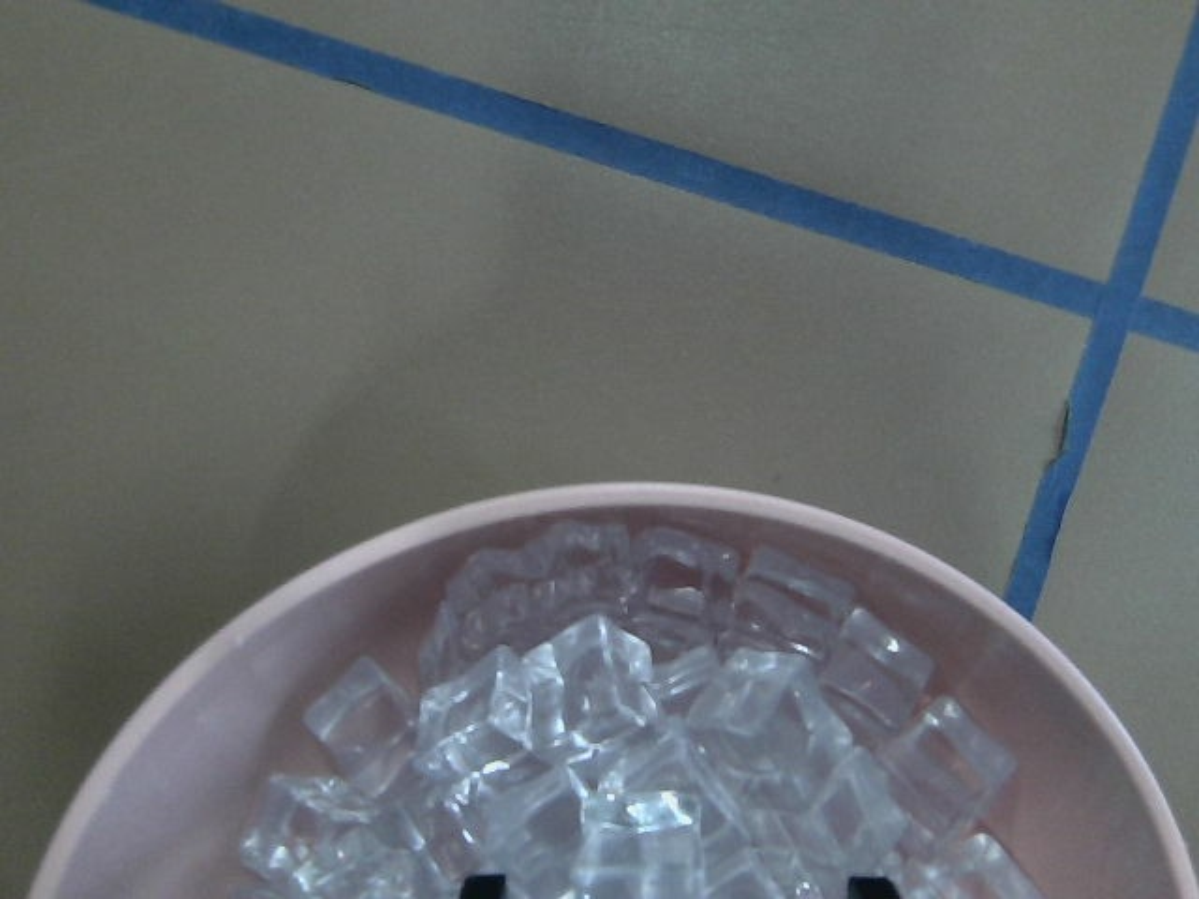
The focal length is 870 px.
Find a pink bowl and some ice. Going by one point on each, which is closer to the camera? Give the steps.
Pink bowl: pixel (152, 825), depth ≈ 15.7 cm
Ice: pixel (875, 675), depth ≈ 18.5 cm
Depths: 15.7 < 18.5
Closer: pink bowl
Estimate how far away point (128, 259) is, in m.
0.22
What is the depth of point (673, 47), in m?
0.23
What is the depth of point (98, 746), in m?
0.23
